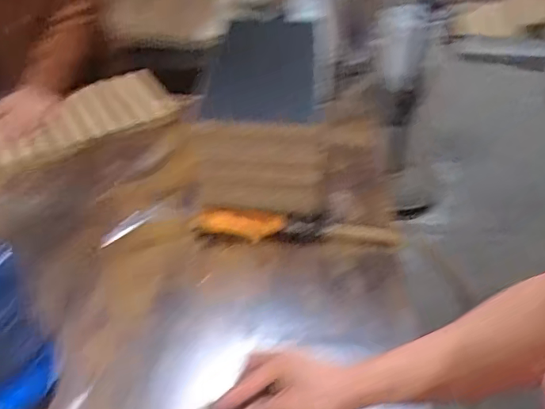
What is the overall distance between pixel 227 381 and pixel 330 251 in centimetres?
23.8

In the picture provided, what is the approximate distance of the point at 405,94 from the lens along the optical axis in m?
2.677

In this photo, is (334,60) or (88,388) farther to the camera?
(334,60)

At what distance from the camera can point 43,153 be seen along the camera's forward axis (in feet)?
2.970

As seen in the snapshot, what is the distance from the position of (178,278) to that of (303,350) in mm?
203

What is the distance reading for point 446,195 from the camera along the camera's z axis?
2.173 meters

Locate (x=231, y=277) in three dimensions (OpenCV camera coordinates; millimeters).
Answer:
(-57, 103, 725)

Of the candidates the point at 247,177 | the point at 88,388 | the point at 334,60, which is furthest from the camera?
the point at 334,60

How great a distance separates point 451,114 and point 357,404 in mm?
2046

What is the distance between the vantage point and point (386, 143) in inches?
91.49

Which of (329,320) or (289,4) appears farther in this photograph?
(289,4)

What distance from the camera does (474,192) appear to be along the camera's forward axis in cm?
214.1

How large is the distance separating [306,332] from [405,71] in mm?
2274

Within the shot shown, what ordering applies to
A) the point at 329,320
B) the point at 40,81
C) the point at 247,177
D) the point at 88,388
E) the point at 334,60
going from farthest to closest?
1. the point at 334,60
2. the point at 40,81
3. the point at 247,177
4. the point at 329,320
5. the point at 88,388

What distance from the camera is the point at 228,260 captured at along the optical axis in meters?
0.743

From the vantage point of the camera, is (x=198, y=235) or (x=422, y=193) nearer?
(x=198, y=235)

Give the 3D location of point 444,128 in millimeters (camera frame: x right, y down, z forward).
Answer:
(765, -336, 2292)

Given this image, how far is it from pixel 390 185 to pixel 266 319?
1.606 metres

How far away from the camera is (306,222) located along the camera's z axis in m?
0.783

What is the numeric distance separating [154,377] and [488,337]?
1.250 feet

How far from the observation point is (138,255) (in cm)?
75.9

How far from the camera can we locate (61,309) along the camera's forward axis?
2.159ft

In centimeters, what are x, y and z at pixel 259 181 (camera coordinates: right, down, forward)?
(-1.9, -3.3, 76.2)
